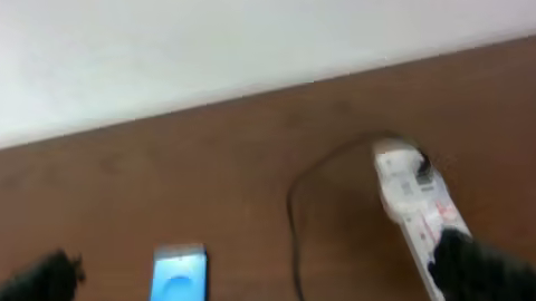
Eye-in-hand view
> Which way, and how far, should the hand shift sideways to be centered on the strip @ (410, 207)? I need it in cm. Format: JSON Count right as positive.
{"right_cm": 18.9}
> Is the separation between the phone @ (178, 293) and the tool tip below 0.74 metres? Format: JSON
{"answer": true}
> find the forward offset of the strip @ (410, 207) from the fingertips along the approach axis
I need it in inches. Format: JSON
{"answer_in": 10.4}
